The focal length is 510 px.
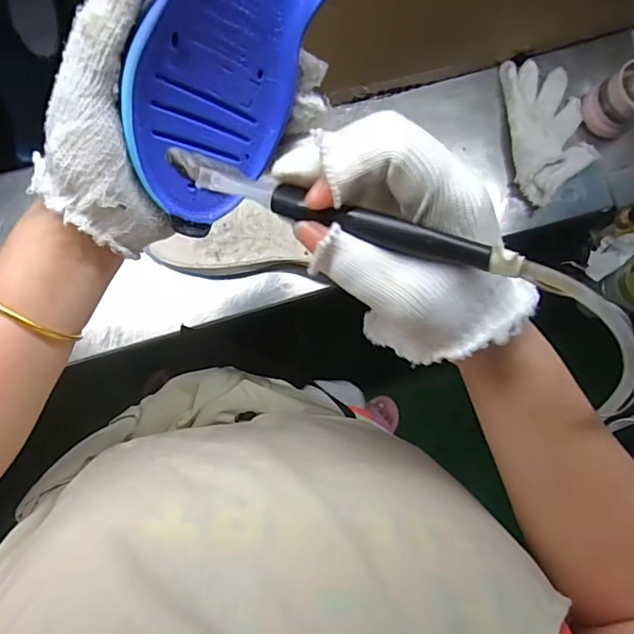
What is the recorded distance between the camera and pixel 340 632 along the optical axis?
18.6cm

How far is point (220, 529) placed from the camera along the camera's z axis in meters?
0.222

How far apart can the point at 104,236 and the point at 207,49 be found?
10.6 centimetres

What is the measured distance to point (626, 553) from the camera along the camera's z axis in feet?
0.863

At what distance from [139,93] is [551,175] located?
56.0 cm

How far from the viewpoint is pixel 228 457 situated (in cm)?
27.2

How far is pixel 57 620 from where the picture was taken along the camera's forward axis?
17.2 cm

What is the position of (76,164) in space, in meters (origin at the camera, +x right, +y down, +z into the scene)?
(-0.115, -0.073, 0.239)

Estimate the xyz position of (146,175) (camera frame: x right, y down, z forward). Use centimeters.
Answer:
(-8.8, -7.3, 26.0)

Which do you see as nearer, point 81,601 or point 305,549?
point 81,601

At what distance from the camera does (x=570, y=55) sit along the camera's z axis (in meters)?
0.686

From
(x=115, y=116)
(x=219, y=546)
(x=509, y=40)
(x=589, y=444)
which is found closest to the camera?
(x=219, y=546)

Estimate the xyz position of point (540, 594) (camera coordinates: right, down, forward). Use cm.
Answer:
(9.1, 11.4, 21.1)

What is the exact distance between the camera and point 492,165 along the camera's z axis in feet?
2.191

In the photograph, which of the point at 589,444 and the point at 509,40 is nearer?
the point at 589,444

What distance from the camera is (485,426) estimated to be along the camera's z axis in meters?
0.292

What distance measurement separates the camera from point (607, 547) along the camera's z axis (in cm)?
26.4

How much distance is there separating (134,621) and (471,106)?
67.1 centimetres

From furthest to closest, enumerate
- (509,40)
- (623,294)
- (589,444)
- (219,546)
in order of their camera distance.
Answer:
(623,294), (509,40), (589,444), (219,546)

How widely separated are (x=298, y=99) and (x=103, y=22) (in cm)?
9.6

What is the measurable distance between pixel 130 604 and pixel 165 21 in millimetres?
237

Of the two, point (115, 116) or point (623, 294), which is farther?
point (623, 294)

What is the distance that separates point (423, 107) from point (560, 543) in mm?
552
